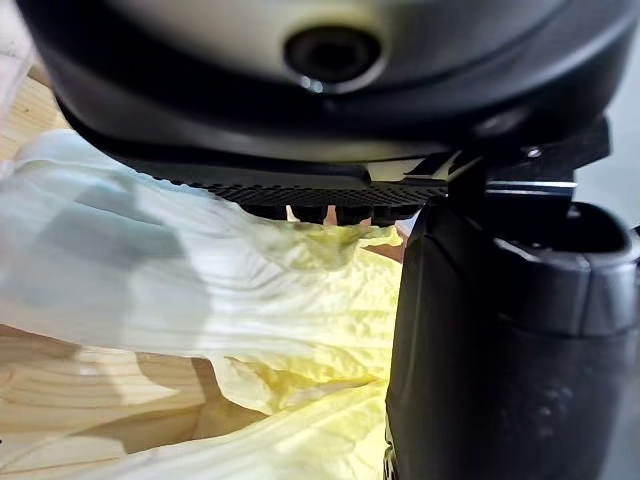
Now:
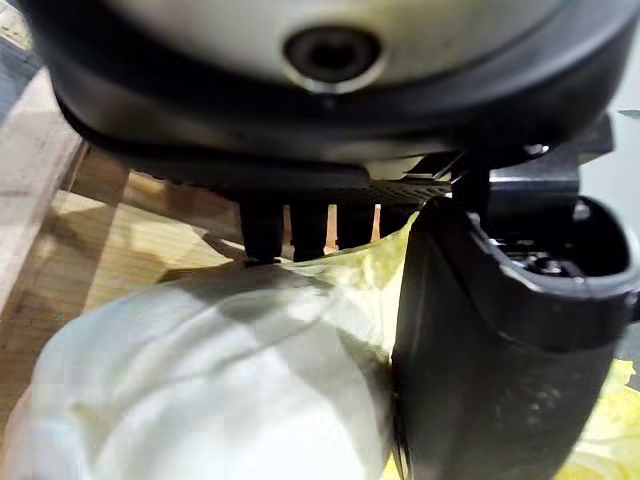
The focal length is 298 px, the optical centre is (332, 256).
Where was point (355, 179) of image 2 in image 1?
on the gripper
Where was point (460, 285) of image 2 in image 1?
on the gripper
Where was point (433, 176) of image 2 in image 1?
on the gripper
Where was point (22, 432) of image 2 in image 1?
out of view
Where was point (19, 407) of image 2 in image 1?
out of view
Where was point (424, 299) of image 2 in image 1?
on the gripper
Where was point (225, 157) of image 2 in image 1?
on the gripper
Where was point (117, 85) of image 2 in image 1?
on the gripper
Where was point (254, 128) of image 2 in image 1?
on the gripper
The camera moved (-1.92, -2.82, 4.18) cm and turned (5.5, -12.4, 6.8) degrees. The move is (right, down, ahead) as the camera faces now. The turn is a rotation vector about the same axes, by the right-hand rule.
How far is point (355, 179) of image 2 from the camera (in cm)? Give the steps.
Match in image 1: it moves with the camera, so can't triangulate
Depth by eye ≈ 6.0 cm
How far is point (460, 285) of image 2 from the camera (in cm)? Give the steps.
Match in image 1: it moves with the camera, so can't triangulate
Depth by eye ≈ 5.0 cm
